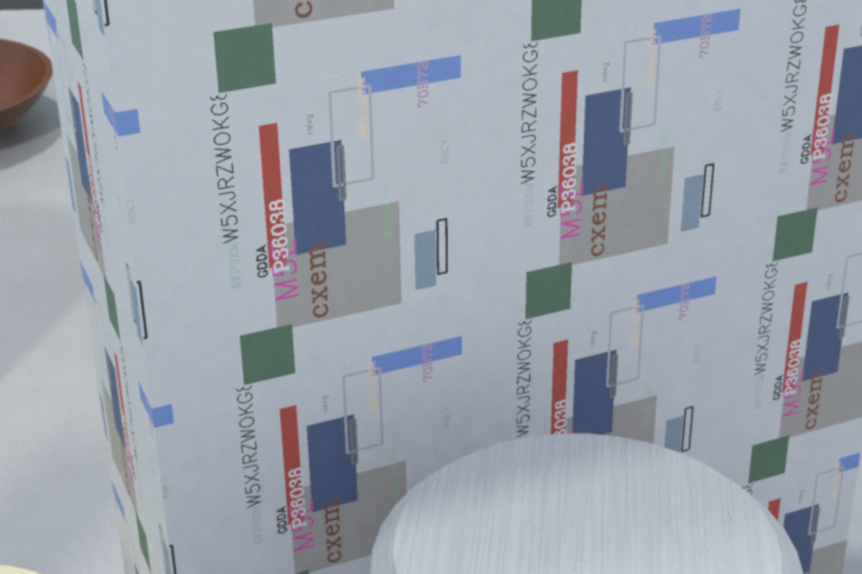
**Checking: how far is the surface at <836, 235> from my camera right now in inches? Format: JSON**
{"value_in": 13.3}

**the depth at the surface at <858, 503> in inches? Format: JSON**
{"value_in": 17.6}

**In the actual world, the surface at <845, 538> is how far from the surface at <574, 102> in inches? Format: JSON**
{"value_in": 6.2}

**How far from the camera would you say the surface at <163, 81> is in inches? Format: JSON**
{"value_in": 10.2}

